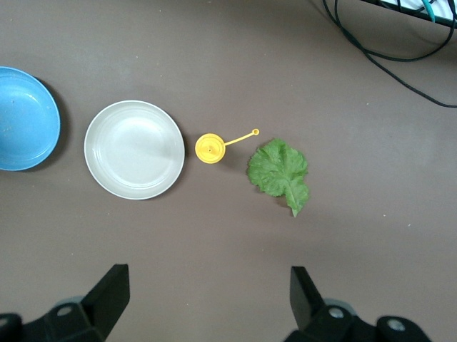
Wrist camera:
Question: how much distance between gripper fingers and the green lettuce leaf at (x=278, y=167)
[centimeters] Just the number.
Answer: 43.4

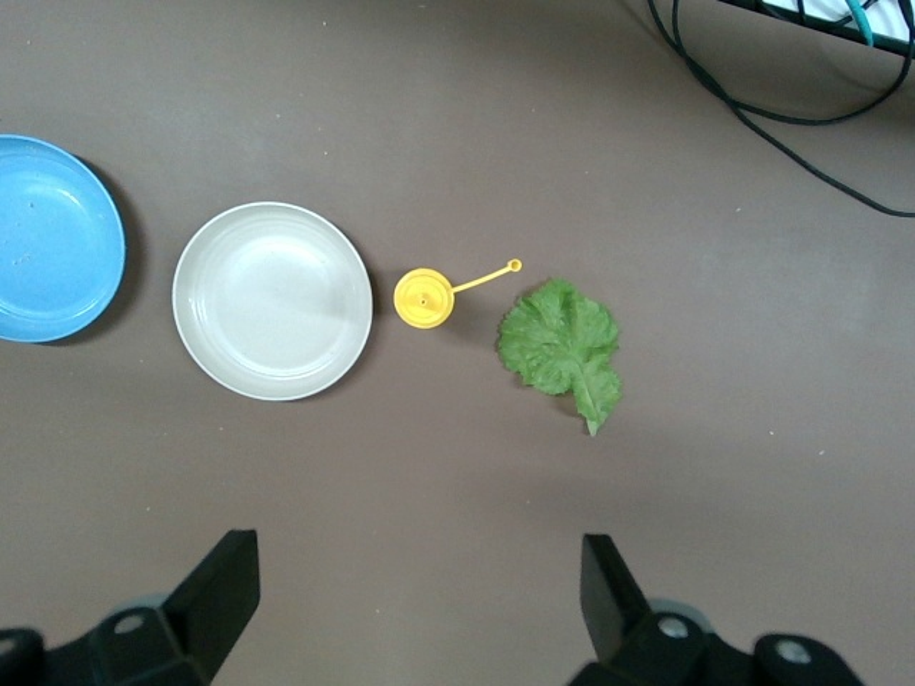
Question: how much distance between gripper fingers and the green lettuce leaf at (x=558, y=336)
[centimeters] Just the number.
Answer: 43.5

